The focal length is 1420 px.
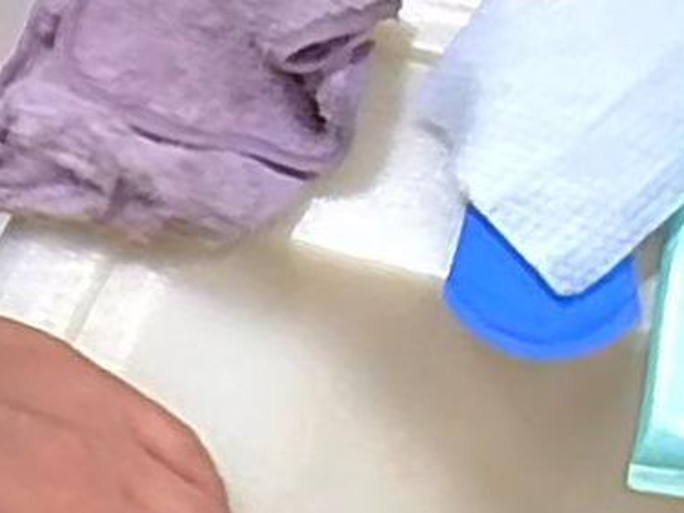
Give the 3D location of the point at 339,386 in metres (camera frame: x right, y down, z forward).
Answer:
(-0.001, 0.045, 0.493)

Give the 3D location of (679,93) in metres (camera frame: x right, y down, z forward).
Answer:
(0.103, -0.050, 0.427)

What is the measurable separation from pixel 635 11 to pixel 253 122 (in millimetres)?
129

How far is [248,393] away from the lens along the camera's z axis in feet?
1.562

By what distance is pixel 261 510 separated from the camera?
18.92 inches

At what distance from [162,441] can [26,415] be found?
0.141ft

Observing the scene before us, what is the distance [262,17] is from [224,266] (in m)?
0.083

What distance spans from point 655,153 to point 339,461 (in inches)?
6.15

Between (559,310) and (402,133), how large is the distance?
3.38 inches

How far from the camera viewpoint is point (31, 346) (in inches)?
17.31

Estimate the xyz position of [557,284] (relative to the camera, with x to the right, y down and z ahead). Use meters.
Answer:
(0.066, 0.009, 0.431)

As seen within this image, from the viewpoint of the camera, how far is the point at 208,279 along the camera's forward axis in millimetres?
474

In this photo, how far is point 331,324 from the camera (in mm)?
479

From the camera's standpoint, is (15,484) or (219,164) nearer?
(15,484)

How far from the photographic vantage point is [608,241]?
0.428 metres

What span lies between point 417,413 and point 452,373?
0.031 meters

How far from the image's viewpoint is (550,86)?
1.425 feet

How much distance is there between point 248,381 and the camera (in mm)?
476

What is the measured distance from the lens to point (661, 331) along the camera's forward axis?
0.436 m

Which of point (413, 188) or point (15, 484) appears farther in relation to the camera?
point (413, 188)

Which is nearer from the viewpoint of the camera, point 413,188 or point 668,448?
point 668,448
